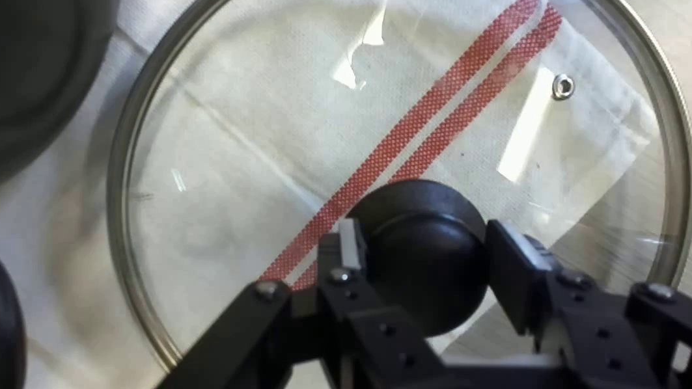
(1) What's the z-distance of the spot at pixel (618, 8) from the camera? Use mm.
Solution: 190 millimeters.
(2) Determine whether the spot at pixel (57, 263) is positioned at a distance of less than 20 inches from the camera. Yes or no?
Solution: Yes.
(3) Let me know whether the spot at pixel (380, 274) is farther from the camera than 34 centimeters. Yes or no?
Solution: No.
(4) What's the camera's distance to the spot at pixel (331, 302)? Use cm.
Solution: 11.4 centimeters.
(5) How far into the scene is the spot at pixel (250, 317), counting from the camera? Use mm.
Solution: 106 millimeters.
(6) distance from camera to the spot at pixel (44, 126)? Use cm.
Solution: 17.8 centimeters.
